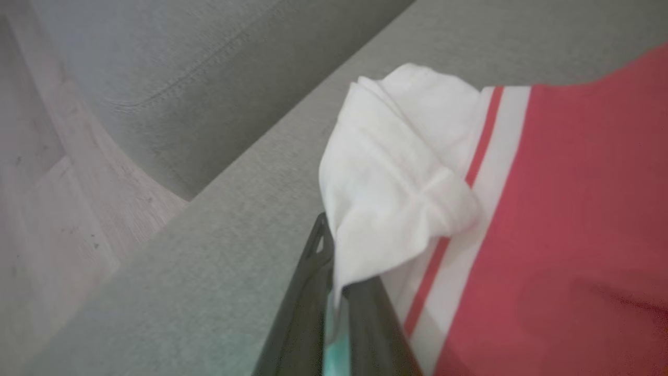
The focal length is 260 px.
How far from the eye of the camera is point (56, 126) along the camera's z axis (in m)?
0.68

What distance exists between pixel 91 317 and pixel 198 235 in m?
0.07

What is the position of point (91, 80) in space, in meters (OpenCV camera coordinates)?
(-0.229, -0.112, 0.228)

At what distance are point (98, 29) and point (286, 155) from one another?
26.0 cm

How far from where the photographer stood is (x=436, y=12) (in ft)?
0.46

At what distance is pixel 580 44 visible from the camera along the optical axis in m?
0.12

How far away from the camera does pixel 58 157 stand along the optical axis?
2.131ft

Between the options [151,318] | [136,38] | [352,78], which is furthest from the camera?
[136,38]

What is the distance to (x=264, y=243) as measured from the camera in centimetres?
11.5

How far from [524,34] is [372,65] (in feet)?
0.25

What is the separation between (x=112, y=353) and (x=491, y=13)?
254mm

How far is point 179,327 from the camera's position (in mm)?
110

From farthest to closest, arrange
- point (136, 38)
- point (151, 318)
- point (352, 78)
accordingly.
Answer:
point (136, 38), point (352, 78), point (151, 318)

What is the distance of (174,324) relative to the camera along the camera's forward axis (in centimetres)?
11.1

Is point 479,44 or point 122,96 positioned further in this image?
point 122,96

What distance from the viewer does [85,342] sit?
0.12 meters

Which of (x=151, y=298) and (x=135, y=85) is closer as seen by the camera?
(x=151, y=298)

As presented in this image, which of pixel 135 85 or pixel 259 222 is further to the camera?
pixel 135 85

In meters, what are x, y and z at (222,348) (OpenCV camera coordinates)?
(-0.047, 0.062, 0.104)

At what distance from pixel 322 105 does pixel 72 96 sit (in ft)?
3.23

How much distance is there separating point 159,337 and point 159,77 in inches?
8.34

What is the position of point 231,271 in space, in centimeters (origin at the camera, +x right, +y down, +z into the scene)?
(-4.6, 3.2, 11.4)

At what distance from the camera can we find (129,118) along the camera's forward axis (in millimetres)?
229
